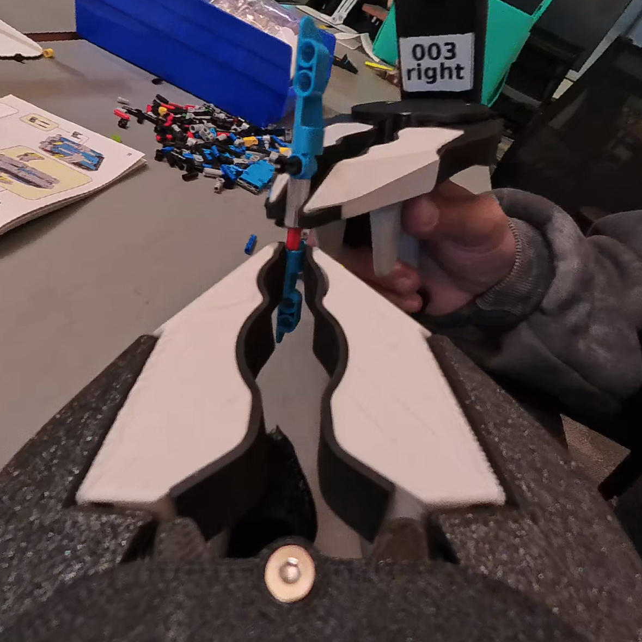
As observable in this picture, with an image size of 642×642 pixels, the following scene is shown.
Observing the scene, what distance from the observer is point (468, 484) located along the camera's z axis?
0.069 meters

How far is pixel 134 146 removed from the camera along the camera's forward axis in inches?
14.74

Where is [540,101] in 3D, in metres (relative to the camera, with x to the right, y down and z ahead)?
(1.483, -1.507, 2.961)

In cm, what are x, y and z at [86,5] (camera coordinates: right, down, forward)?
(-27.7, -37.4, 47.5)

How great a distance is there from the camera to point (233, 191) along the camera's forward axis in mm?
389

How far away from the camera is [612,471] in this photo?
0.470m

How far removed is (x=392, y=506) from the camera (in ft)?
0.227

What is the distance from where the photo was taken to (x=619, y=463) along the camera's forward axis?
462 millimetres

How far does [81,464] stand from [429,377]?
0.203 ft

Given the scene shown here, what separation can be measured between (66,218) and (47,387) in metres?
0.133

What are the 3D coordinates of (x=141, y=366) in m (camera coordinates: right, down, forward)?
(-0.035, 0.008, 0.085)

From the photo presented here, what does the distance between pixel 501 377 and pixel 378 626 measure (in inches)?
11.62

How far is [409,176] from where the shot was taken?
158 millimetres

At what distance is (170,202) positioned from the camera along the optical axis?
337mm

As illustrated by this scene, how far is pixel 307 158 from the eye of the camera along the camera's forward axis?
0.442 ft
